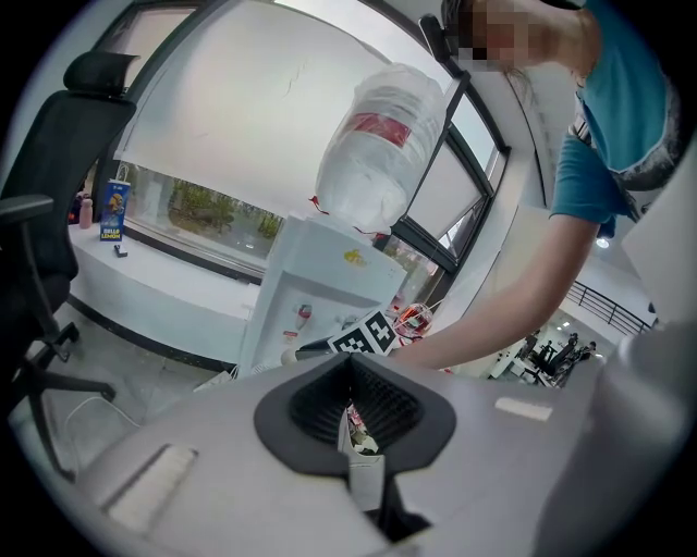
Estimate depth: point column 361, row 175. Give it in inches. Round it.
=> The distance between the lens and point column 361, row 175 is 12 in.
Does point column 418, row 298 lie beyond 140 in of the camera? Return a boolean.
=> False
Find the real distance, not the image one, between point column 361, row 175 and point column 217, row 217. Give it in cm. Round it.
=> In the real scene, point column 361, row 175 and point column 217, row 217 are separated by 83 cm, point to point.
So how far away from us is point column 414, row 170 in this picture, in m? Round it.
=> Point column 414, row 170 is at a depth of 0.33 m.
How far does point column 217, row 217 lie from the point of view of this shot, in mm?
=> Seen from the camera, point column 217, row 217 lies at a depth of 700 mm.
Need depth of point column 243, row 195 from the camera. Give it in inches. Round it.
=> From the lens, point column 243, row 195 is about 27 in away.
